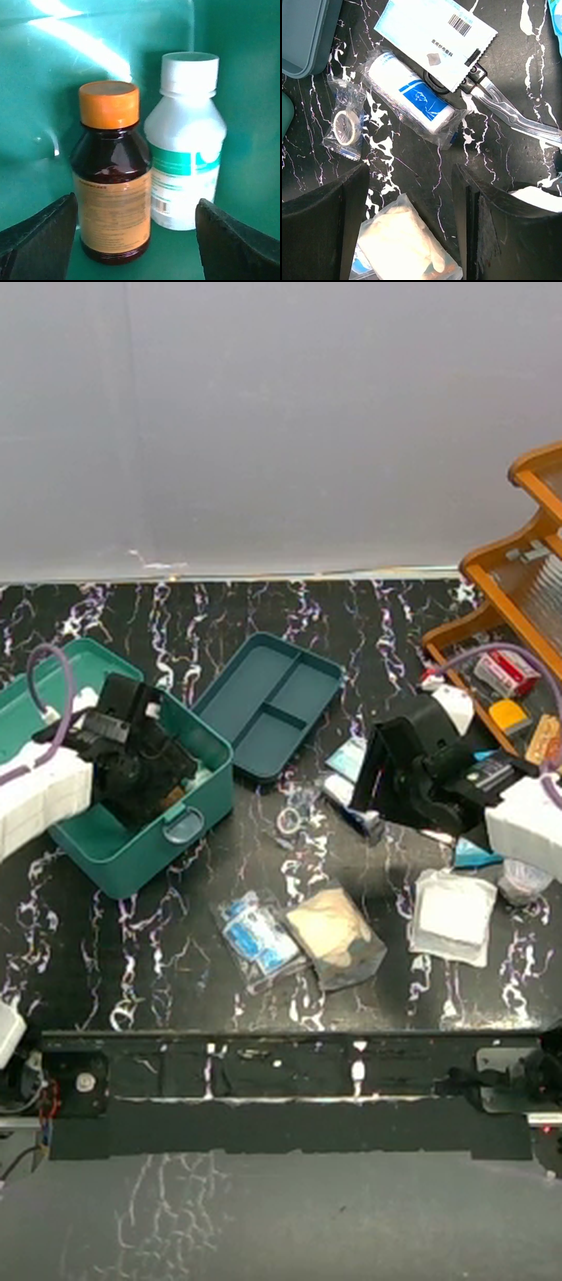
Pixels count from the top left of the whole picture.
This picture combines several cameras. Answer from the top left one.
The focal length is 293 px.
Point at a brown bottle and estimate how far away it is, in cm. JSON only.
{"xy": [111, 182], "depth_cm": 14.1}
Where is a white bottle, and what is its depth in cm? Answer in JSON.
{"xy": [186, 147], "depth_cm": 15.1}
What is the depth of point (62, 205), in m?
0.13
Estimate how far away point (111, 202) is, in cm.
14.7
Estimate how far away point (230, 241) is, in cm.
9.3
